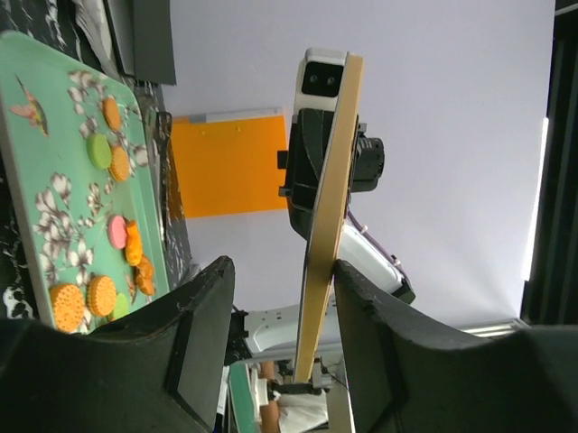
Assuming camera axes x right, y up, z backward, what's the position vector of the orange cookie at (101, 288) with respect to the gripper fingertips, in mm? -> (-216, -60, -254)
